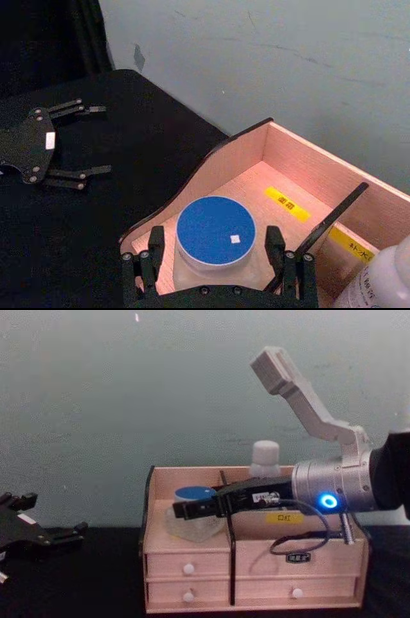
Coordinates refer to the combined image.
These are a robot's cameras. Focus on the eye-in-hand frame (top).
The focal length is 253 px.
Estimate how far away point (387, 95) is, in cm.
24.5
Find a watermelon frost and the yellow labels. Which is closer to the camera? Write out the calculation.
Watermelon frost: at (216, 233), depth ≈ 14.2 cm
Yellow labels: at (287, 203), depth ≈ 25.3 cm
Comparison: 14.2 < 25.3
Closer to the camera: watermelon frost
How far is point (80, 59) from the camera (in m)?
0.816
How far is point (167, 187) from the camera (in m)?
0.387
